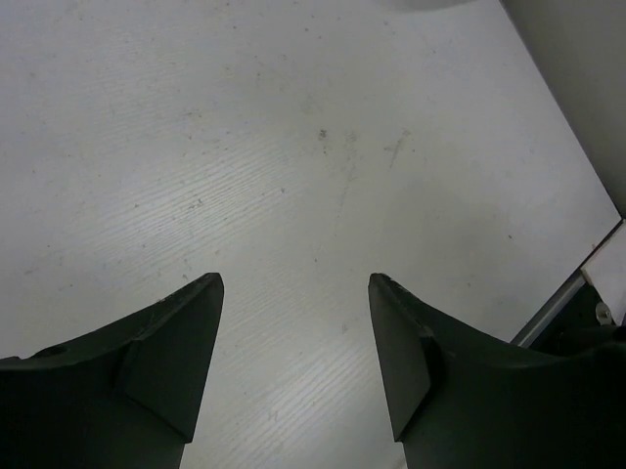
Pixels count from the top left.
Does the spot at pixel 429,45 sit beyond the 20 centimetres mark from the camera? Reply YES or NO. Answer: YES
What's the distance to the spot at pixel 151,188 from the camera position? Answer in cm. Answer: 27.1
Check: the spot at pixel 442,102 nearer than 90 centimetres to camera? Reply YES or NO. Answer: YES
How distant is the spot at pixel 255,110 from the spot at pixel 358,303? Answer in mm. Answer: 184
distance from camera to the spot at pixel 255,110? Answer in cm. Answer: 32.0
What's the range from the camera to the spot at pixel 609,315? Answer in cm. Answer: 45.1
